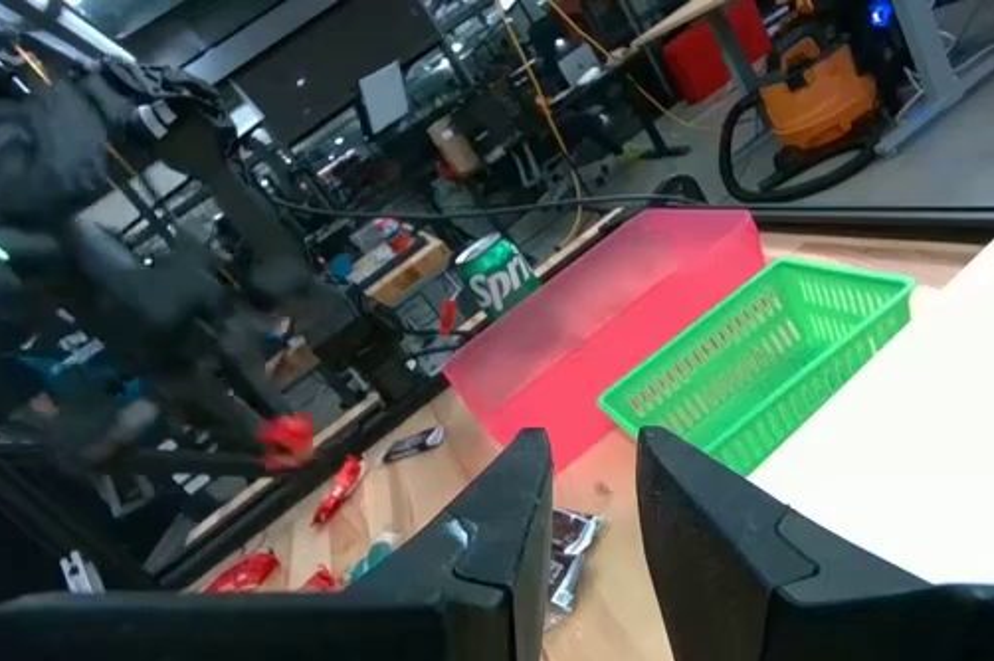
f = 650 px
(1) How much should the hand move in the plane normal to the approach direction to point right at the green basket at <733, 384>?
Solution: 106 millimeters to the right, 107 millimeters down
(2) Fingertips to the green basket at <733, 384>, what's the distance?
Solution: roughly 317 millimeters
